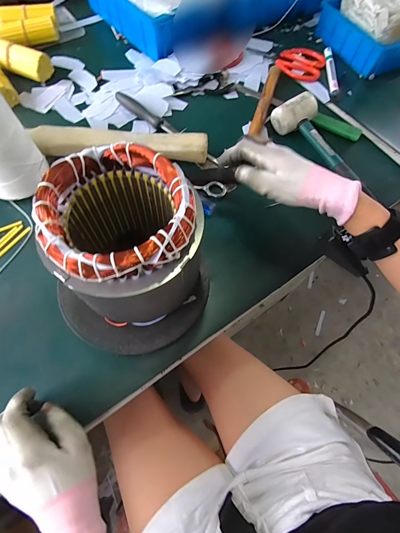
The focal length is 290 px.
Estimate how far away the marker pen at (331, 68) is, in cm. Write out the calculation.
Edges: (326, 47), (335, 96)
True size across the view ~ 10.2 cm
Size in pixels = sqrt((335 - 326)**2 + (96 - 47)**2) = 50 px
Depth = focal length * true size / size in pixels = 290 * 10.2 / 50 = 59.2 cm
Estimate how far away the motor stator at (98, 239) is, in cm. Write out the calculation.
Edges: (121, 142), (120, 324)
True size across the view ~ 19.9 cm
Size in pixels = sqrt((121 - 120)**2 + (324 - 142)**2) = 182 px
Depth = focal length * true size / size in pixels = 290 * 19.9 / 182 = 31.7 cm
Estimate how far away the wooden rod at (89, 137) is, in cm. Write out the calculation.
Edges: (32, 139), (207, 148)
True size across the view ~ 28.6 cm
Size in pixels = sqrt((207 - 32)**2 + (148 - 139)**2) = 175 px
Depth = focal length * true size / size in pixels = 290 * 28.6 / 175 = 47.4 cm
